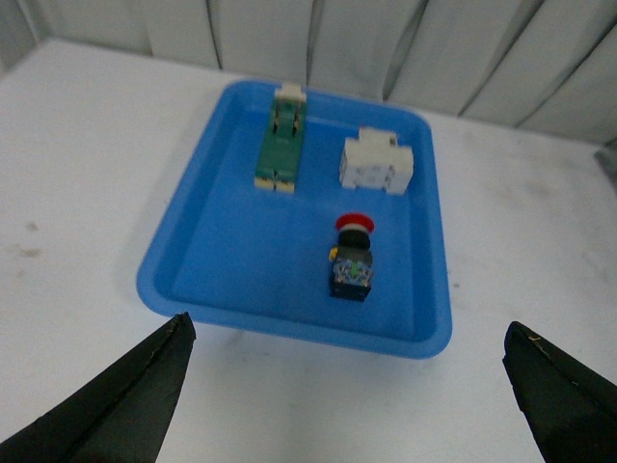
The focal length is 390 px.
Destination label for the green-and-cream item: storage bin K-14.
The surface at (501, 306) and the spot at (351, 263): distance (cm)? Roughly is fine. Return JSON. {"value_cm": 17}
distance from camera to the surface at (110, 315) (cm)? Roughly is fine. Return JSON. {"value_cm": 32}
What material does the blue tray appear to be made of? The blue tray appears to be made of plastic.
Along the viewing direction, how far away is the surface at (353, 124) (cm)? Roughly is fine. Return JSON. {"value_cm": 50}
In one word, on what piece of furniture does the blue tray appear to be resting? Table
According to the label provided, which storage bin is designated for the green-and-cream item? Storage bin K-14
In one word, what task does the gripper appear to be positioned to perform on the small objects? Grasping
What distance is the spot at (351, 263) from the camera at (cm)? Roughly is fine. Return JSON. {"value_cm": 34}
